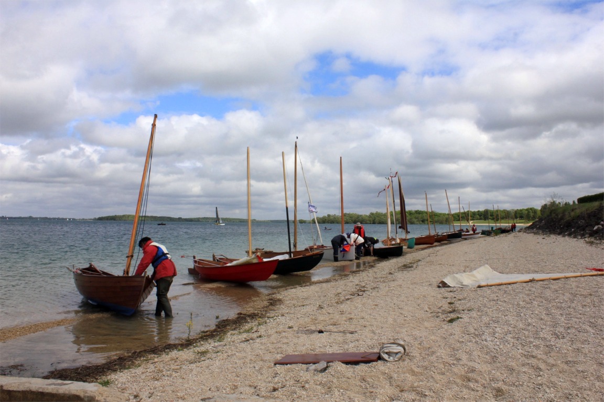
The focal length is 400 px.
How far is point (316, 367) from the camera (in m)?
5.33
